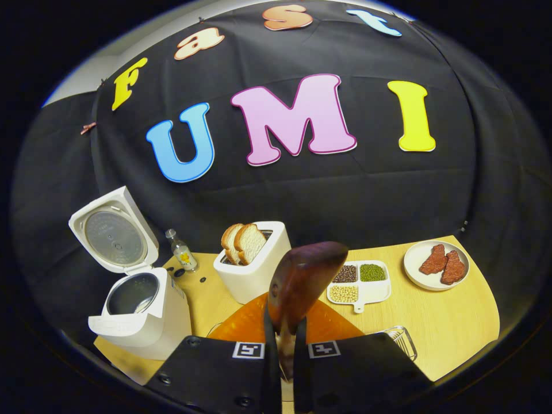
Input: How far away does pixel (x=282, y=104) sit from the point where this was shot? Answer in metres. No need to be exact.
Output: 0.47 m
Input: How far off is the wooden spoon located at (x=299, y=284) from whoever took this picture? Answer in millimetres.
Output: 73 mm
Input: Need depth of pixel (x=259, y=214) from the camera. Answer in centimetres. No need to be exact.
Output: 64 cm
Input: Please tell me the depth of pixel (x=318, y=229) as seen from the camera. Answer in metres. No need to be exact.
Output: 0.63 m
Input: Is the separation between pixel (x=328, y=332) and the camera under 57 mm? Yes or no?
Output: no
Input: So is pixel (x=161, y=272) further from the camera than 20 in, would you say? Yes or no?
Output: no
